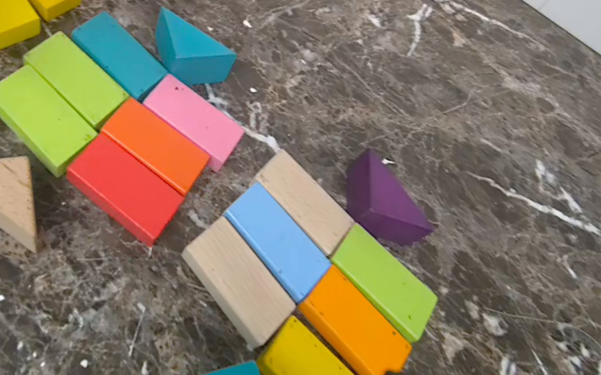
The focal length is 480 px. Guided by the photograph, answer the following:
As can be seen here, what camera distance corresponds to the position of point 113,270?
0.25 metres

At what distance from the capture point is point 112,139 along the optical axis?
0.850 ft

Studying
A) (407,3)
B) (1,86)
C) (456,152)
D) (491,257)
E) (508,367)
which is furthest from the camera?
(407,3)

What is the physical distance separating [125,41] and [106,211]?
0.344 feet

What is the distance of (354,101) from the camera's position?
36.9 cm

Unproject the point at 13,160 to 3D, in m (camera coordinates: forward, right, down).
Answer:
(0.215, -0.142, -0.012)

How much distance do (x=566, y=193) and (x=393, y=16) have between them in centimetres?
18.0

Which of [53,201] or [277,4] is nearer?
[53,201]

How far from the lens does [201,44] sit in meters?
0.29

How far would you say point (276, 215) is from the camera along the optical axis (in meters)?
0.29

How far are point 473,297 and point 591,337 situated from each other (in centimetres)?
8.4

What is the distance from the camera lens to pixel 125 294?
24.7cm

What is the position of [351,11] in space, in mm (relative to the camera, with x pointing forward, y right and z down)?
(407, 39, -137)

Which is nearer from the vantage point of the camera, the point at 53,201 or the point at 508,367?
the point at 53,201

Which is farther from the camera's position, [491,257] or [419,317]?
[491,257]

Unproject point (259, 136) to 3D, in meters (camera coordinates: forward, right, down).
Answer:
(0.321, -0.029, -0.032)

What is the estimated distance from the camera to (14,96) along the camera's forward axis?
9.49 inches

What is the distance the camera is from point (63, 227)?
244 millimetres

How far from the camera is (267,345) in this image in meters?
0.26

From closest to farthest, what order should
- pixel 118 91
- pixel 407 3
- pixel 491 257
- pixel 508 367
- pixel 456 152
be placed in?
pixel 118 91 → pixel 508 367 → pixel 491 257 → pixel 456 152 → pixel 407 3

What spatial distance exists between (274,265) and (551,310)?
19.6 centimetres

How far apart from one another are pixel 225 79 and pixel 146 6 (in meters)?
0.08
